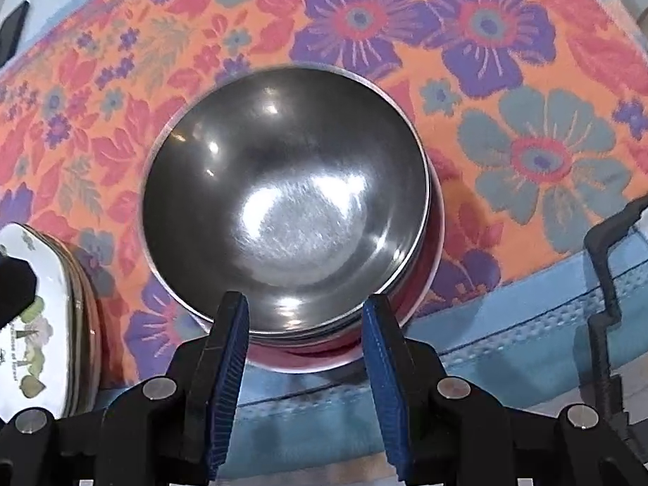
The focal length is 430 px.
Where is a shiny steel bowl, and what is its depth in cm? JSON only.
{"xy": [288, 190], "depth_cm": 20.0}
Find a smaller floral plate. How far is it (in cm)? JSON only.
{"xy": [22, 368], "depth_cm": 29.7}
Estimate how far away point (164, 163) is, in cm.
18.9
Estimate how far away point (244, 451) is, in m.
0.239
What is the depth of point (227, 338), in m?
0.094
